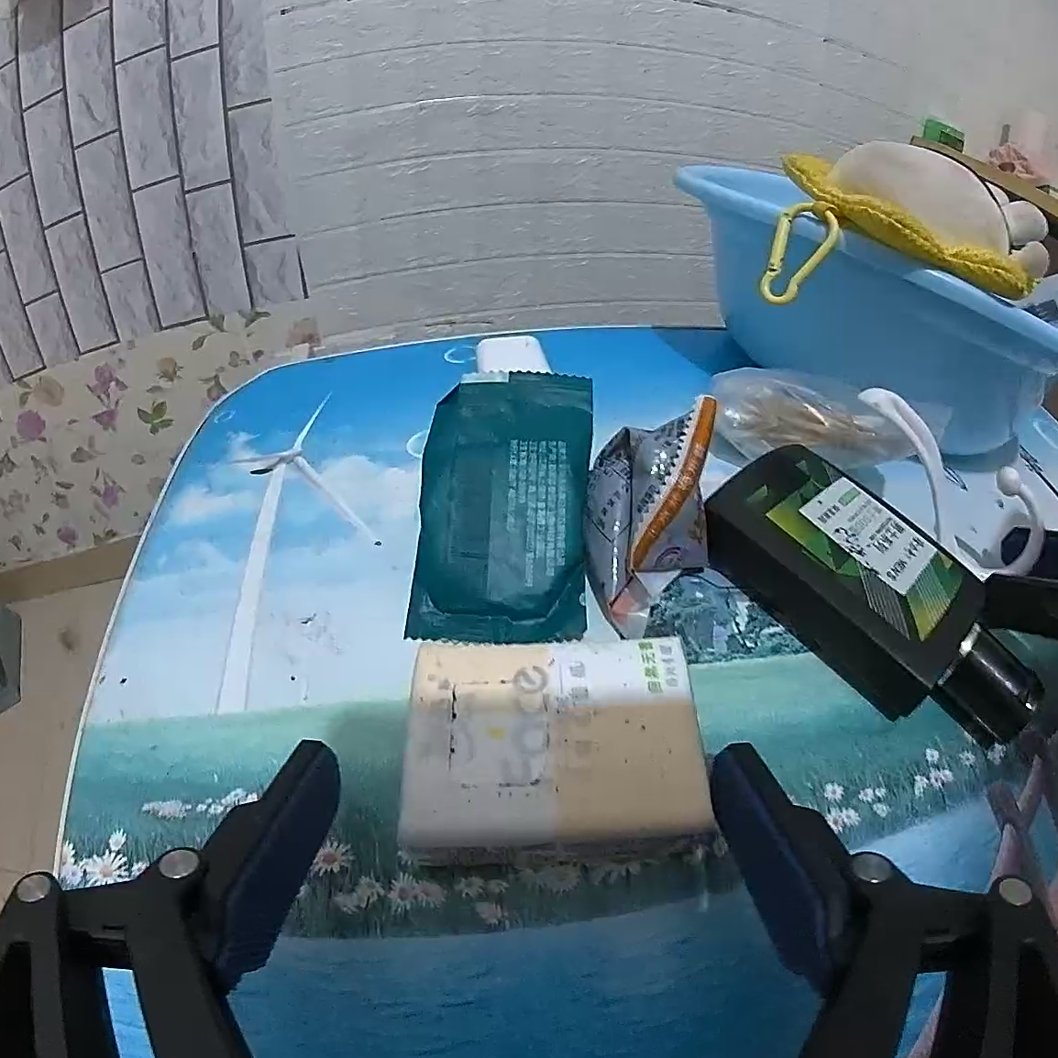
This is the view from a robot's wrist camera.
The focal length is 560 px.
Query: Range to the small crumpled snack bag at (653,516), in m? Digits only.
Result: 0.14
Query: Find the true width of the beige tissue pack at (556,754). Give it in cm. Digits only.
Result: 6
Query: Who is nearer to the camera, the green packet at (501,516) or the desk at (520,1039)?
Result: desk
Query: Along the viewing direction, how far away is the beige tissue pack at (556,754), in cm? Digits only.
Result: 11
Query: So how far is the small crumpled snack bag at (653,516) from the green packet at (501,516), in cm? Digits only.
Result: 4
